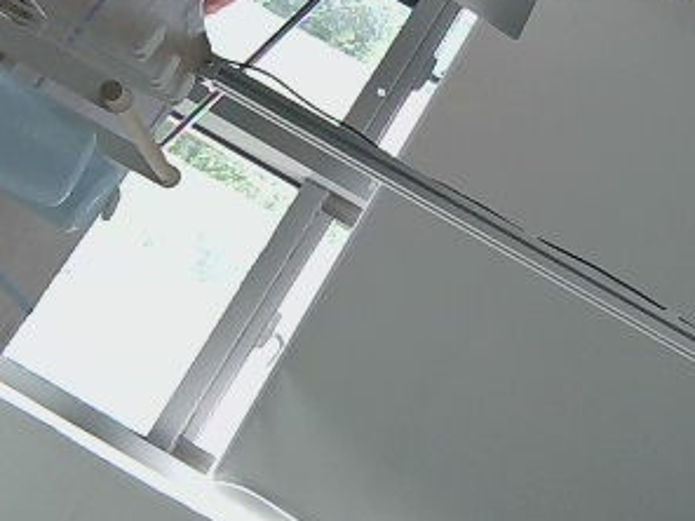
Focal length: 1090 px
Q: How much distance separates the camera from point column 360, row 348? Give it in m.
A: Around 2.65 meters.
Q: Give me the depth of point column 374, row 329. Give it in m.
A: I'd say 2.66 meters.
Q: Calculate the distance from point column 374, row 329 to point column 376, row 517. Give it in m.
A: Straight line: 0.44 meters.
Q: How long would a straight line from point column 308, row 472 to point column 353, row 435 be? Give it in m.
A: I get 0.14 meters.
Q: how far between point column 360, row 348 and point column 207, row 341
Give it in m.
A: Somewhere around 0.39 meters.
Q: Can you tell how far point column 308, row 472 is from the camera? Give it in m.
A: Estimated at 2.58 meters.
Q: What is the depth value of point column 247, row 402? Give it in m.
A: The depth is 2.75 meters.
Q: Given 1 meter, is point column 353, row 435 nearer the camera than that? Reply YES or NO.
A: NO
